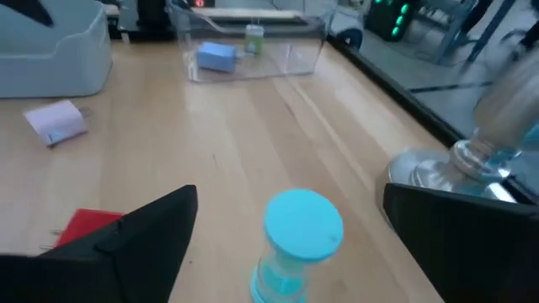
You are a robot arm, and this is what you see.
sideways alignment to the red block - 14.9 centimetres to the left
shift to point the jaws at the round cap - 0.9 centimetres to the right, 3.6 centimetres down
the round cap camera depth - 14.6 centimetres
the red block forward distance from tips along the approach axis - 8.1 centimetres
